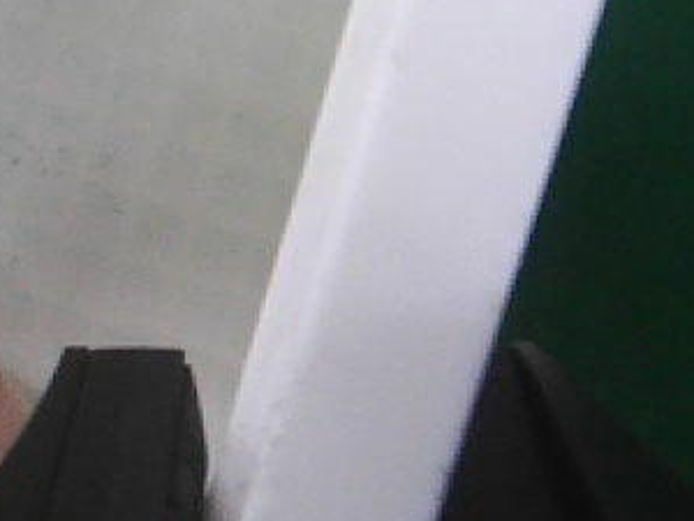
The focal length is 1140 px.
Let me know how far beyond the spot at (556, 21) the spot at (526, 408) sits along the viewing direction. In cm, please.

2.1

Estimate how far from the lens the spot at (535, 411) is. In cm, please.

10.2

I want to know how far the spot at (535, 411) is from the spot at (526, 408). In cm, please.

0.1

